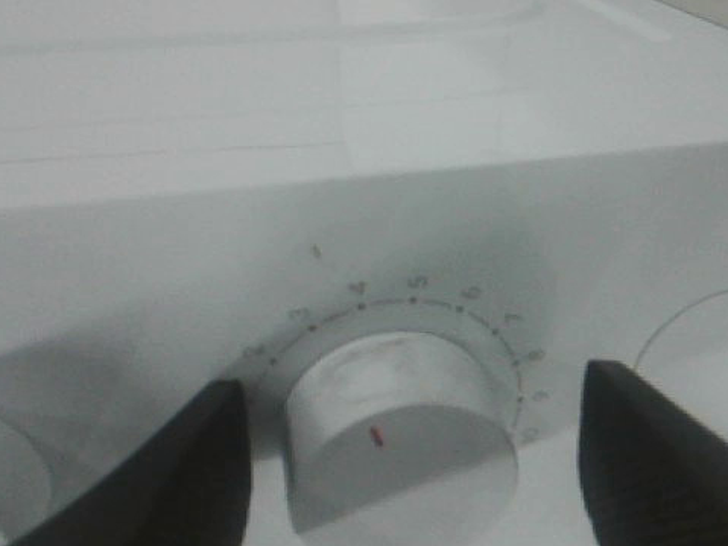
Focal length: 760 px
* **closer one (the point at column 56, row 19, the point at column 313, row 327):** The point at column 313, row 327.
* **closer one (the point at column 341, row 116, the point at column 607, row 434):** The point at column 607, row 434.
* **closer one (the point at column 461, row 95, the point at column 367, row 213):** The point at column 367, row 213.
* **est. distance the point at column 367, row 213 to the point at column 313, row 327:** 2.1 centimetres.
